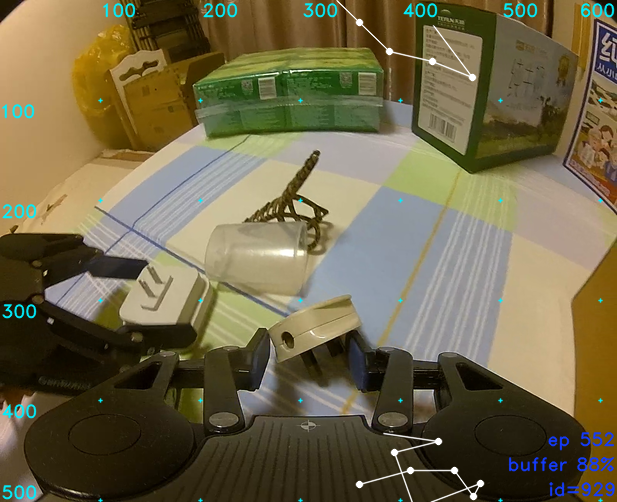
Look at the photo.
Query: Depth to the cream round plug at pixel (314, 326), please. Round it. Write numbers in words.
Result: Thirteen centimetres.
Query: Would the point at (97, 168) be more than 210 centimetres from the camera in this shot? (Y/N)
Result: N.
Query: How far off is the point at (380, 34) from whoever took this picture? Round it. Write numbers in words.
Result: Ninety-one centimetres.
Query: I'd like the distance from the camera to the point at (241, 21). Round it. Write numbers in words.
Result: One hundred twelve centimetres.
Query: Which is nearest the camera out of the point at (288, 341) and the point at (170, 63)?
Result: The point at (288, 341).
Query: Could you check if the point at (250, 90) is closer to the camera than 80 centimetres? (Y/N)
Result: Y.
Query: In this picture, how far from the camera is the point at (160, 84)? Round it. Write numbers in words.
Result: Eighty-one centimetres.
